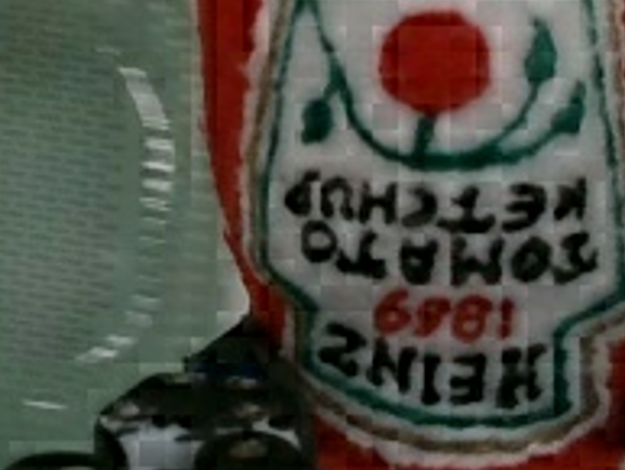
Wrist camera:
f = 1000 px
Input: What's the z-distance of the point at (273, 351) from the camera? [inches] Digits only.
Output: 5.8
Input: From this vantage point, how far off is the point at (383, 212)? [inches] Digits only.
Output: 5.7
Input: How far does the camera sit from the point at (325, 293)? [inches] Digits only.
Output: 5.8
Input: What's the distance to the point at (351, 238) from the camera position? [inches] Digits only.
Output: 5.8
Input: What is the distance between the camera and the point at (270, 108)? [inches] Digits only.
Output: 5.6
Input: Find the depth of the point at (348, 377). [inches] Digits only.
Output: 5.9
